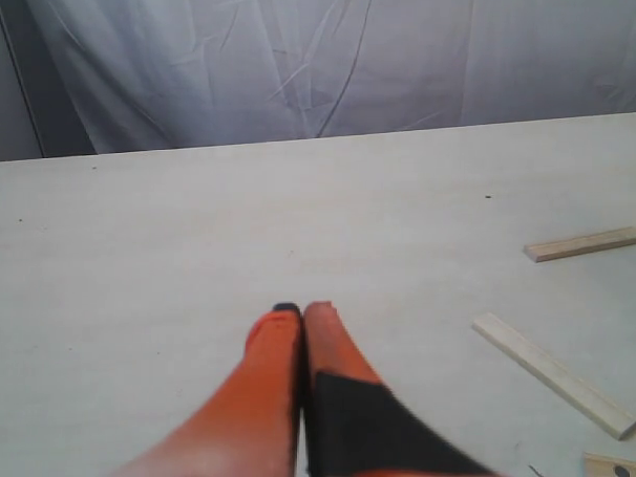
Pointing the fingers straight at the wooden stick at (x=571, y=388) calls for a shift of one hundred seventy-one millimetres right and one hundred fifty-six millimetres down.
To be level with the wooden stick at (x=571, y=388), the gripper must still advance one hundred sixty-eight millimetres.
